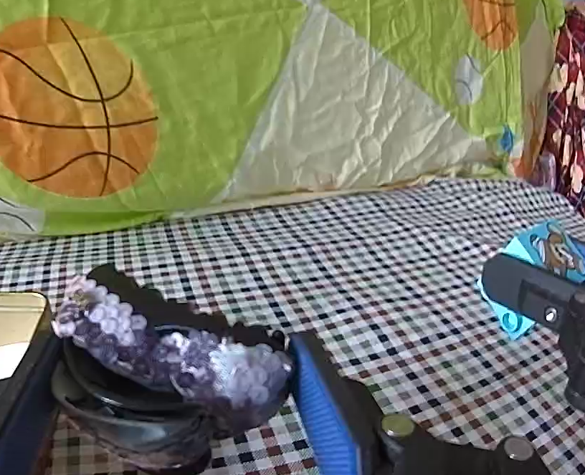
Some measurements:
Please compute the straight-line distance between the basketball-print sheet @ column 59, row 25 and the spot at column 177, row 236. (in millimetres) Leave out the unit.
216
